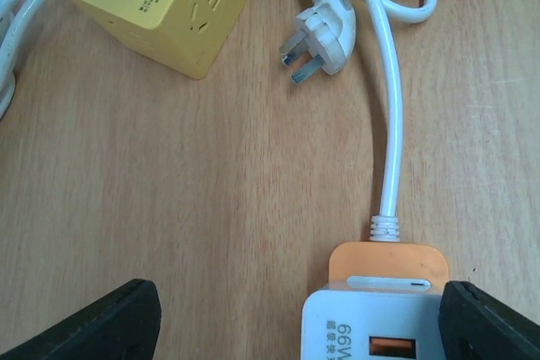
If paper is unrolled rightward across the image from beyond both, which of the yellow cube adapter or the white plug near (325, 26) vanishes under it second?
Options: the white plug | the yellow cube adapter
the white plug
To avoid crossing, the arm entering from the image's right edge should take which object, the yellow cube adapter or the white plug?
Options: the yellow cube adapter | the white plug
the white plug
